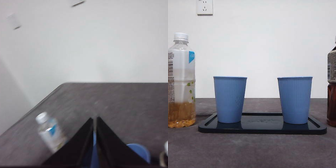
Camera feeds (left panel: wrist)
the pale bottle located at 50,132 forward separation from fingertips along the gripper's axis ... 29 centimetres.
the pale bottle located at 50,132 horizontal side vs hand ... Left.
